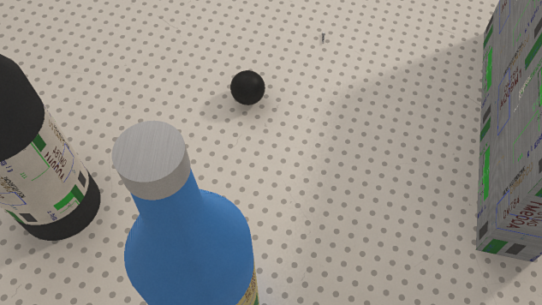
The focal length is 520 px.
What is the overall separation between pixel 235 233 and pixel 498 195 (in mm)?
284

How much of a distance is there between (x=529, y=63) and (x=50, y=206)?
442 mm

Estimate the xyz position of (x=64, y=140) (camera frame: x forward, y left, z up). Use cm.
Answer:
(45.8, 17.4, 1.0)

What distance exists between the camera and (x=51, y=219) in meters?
0.488

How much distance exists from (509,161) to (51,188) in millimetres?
399

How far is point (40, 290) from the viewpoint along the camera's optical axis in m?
0.502

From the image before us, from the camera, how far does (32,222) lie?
19.11 inches

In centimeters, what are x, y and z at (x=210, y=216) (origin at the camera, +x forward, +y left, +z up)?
(28.3, 3.2, -3.4)

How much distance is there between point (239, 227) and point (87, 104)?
14.18 inches

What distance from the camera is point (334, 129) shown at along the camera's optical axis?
23.01 inches

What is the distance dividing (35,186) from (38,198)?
0.018 metres

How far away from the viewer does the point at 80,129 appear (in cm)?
58.9

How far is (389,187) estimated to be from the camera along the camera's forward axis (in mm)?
547

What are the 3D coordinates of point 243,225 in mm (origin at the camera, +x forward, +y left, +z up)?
(321, 16, -44)

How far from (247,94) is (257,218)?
13.6 cm

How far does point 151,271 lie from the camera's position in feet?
0.954

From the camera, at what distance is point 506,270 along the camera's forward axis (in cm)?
50.0

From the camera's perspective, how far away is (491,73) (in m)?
0.581
